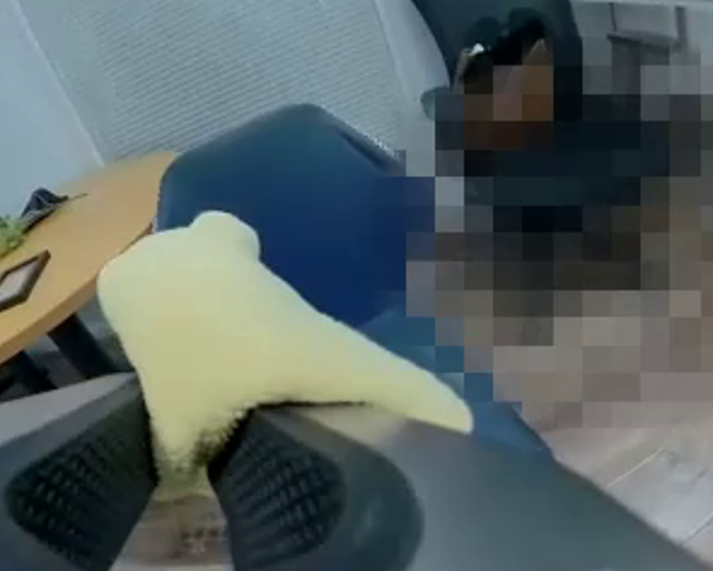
In this image, the depth of the cloth at (230, 339) is roughly 94 mm.
The nearer to the camera, of the point at (59, 122) and the point at (146, 342), is the point at (146, 342).
Looking through the camera, the point at (274, 114) is about 499 mm away.
The camera is separated from the point at (90, 81) by 777 mm.
The point at (390, 3) sits 976 mm from the camera.
The distance from the camera to the point at (49, 160) comes out to 867 mm.
From the point at (274, 114) to the cloth at (230, 339) it is 491 mm.
The estimated depth of the point at (288, 95) from the camera is 1037 mm.
